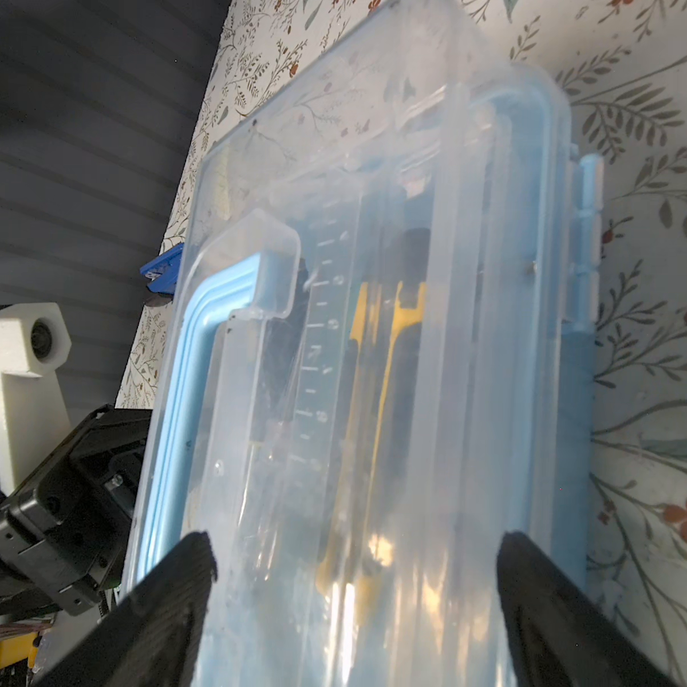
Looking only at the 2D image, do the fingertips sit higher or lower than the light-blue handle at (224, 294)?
The fingertips are lower in the 2D image.
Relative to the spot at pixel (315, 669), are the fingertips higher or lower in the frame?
The fingertips are higher in the frame.
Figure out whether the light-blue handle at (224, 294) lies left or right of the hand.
Relative to my fingers, the light-blue handle at (224, 294) is on my left.
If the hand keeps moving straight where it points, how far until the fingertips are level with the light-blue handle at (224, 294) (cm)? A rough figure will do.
The approach-axis offset between the TCP and the light-blue handle at (224, 294) is 11 cm.
